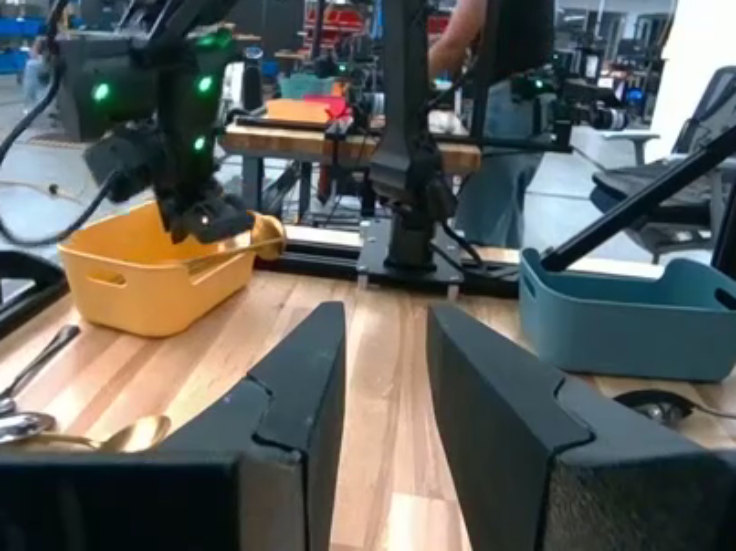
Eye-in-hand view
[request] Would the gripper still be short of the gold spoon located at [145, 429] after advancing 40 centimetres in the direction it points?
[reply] nope
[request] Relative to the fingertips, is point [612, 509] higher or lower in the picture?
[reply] lower
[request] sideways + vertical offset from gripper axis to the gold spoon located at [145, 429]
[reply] 14.5 centimetres to the left, 21.7 centimetres down
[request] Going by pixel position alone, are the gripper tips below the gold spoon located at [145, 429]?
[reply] nope
